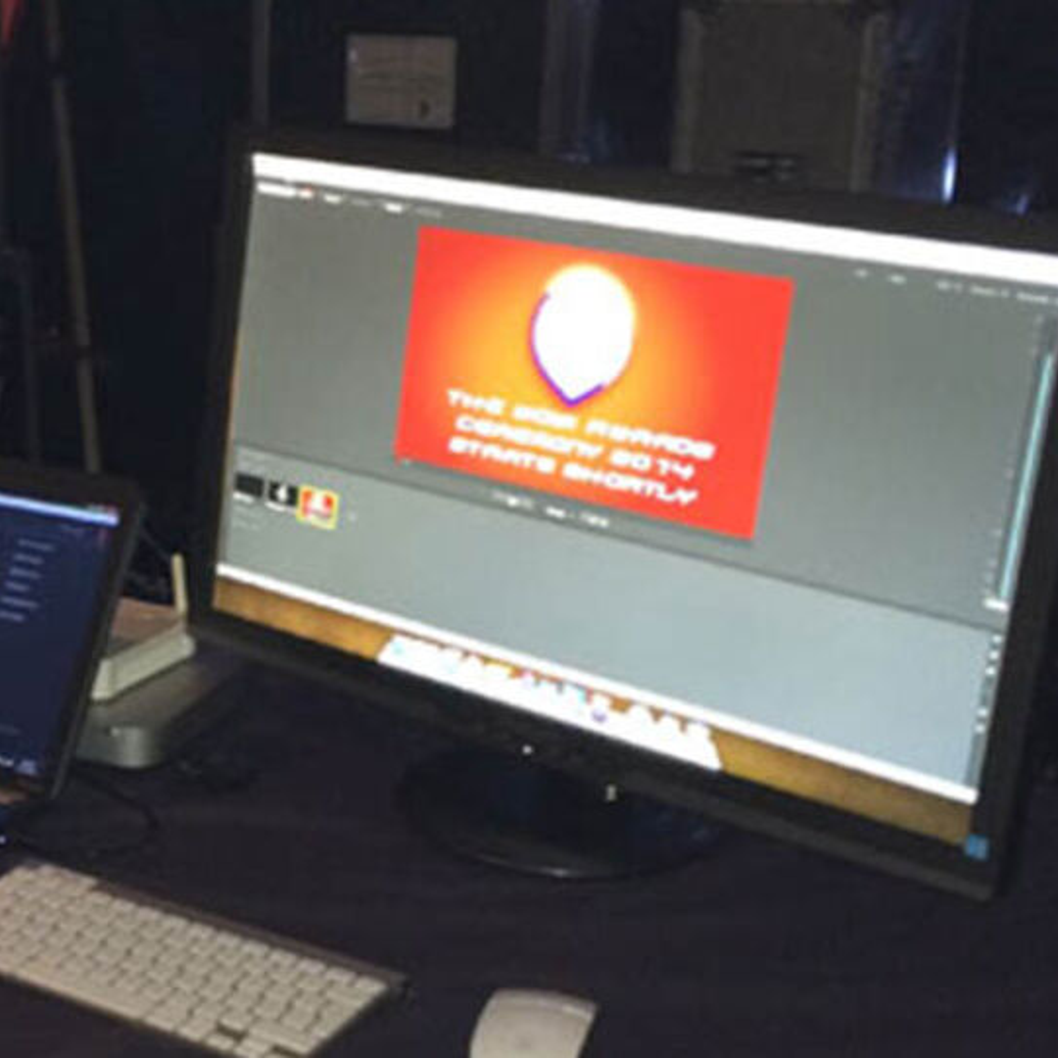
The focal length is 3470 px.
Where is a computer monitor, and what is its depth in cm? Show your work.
Position in the image: (655, 484)
Endpoints: (222, 353), (1047, 594)
Size in pixels = √((1047 − 222)² + (594 − 353)²) = 859 px
Actual size ≈ 55.0 cm
Distance = focal length × actual size / size in pixels = 3470 × 55.0 / 859 = 222.2 cm
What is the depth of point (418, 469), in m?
2.33
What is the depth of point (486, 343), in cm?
228.4
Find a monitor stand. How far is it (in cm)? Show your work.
Position in the image: (545, 817)
Endpoints: (398, 788), (706, 851)
Size in pixels = √((706 − 398)² + (851 − 788)²) = 314 px
Actual size ≈ 21.1 cm
Distance = focal length × actual size / size in pixels = 3470 × 21.1 / 314 = 233.2 cm
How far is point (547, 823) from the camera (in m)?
2.34
